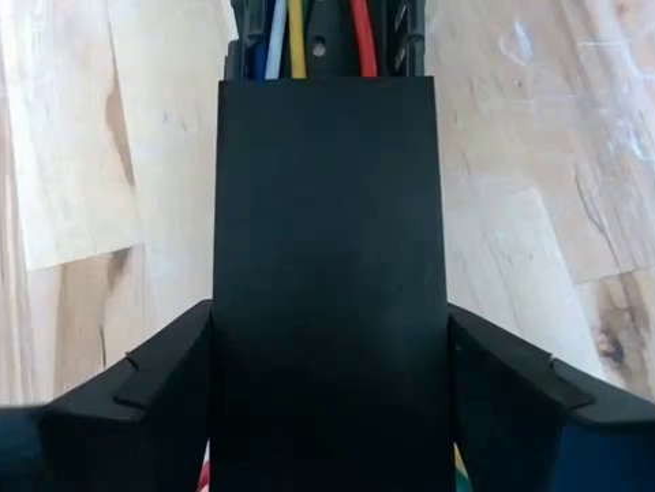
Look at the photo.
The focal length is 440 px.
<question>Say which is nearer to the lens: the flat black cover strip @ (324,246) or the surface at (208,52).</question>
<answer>the flat black cover strip @ (324,246)</answer>
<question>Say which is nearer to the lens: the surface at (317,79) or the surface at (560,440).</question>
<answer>the surface at (560,440)</answer>
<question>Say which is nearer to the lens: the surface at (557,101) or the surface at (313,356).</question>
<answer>the surface at (313,356)</answer>
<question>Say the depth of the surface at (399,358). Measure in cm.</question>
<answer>~8.7 cm</answer>
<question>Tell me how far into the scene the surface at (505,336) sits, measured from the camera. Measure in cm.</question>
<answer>~8.7 cm</answer>
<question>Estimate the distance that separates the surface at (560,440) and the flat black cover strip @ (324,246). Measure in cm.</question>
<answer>~5.0 cm</answer>
